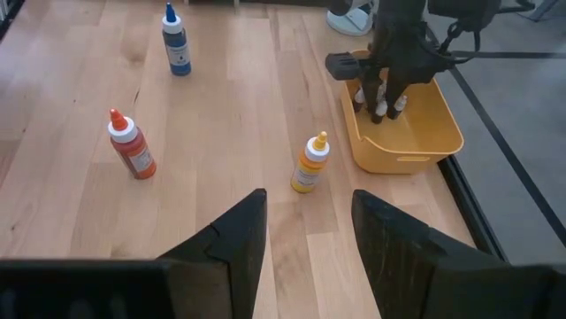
Input: Pick the yellow bin located at (419, 132) as your reference: is the orange-capped bottle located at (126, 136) to the left or to the right in the frame?
[a] right
[b] left
Output: b
Input: The orange-capped bottle is fixed. To meet it, should the yellow bin located at (419, 132) go farther from the camera or closer to the camera? Pick one of those two.
[a] farther
[b] closer
Output: b
Input: Given a 0.02 meters finger opening, is the orange-capped bottle narrow enough?
[a] No
[b] Yes
Output: a
